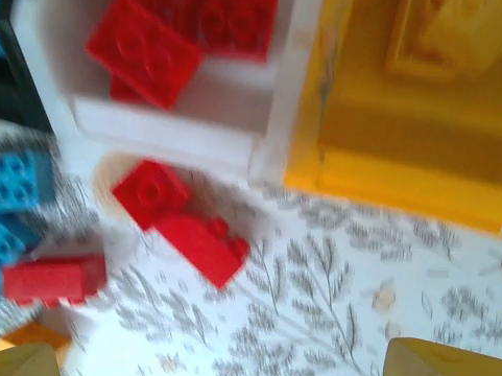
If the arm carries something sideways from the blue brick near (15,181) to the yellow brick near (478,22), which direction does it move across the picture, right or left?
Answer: right
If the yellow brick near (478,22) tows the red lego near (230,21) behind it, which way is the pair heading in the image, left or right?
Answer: right
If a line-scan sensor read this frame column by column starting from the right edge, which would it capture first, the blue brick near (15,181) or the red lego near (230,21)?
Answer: the red lego
